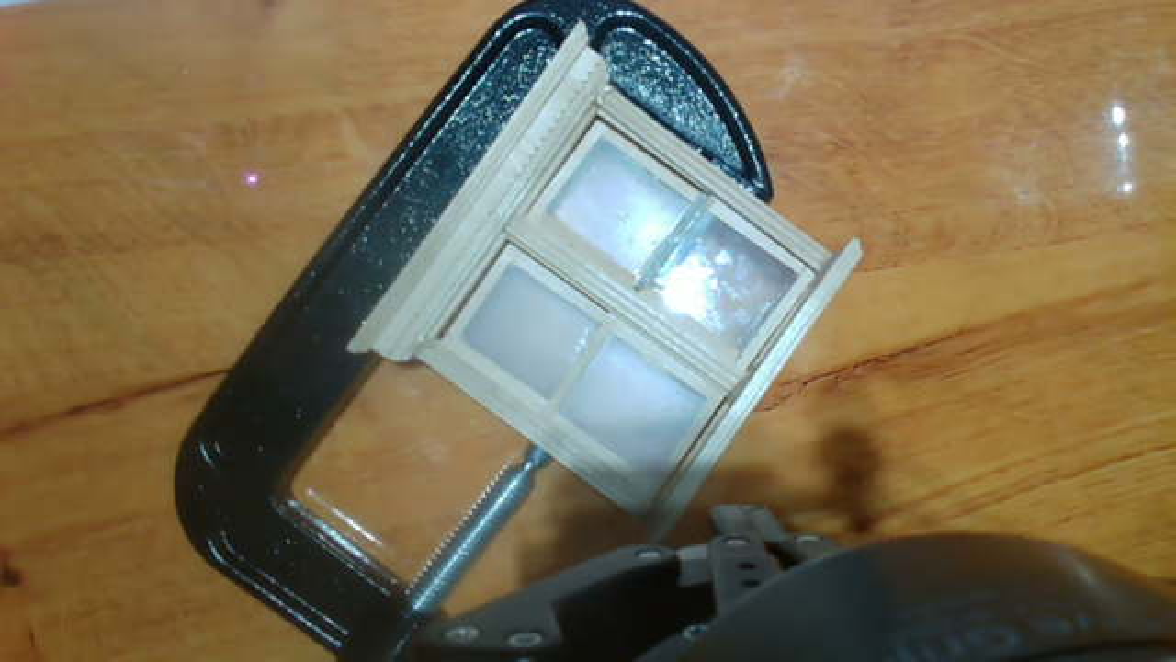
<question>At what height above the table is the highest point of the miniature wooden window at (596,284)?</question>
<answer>4.1 cm</answer>
